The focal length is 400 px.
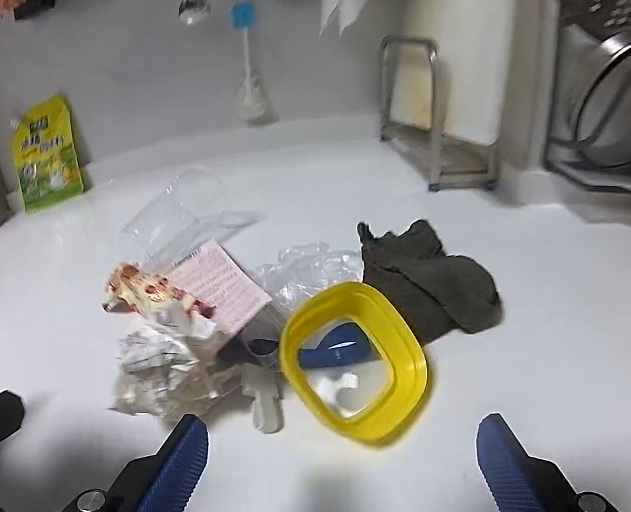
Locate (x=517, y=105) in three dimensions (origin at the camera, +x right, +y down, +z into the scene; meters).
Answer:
(0.206, -0.169, 0.359)

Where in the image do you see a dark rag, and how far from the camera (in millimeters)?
(437, 286), 221 millimeters

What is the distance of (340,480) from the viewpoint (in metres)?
0.157

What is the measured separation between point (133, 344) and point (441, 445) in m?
0.156

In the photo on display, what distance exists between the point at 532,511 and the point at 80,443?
0.224 meters

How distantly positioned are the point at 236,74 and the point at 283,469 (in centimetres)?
53.5

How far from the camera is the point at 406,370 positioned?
19.8 cm

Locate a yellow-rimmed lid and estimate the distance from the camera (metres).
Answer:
(354, 363), 0.218 metres

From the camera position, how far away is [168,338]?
168mm

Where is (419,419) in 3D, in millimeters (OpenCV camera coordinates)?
(52, 82, 182)

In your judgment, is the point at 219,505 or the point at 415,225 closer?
the point at 219,505

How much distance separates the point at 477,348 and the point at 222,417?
0.153 m

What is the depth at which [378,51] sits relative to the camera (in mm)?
532

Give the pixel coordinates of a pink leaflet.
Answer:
(222,286)

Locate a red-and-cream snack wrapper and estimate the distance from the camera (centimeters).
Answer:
(151, 292), 22.9 centimeters

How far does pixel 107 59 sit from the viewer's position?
1.601ft

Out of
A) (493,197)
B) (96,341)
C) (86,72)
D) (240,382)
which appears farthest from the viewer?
(86,72)

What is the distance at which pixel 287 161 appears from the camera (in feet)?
1.760

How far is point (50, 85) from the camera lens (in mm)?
488

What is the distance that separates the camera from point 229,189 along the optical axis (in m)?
0.466

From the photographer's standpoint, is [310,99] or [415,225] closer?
[415,225]
